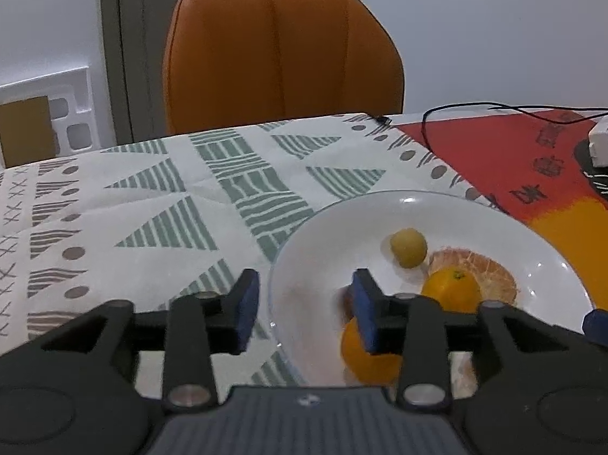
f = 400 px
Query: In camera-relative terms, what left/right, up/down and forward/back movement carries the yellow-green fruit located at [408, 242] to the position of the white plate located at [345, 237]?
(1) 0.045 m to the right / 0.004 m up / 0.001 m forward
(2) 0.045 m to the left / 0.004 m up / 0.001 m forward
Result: 2
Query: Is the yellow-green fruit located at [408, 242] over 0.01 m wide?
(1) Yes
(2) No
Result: 1
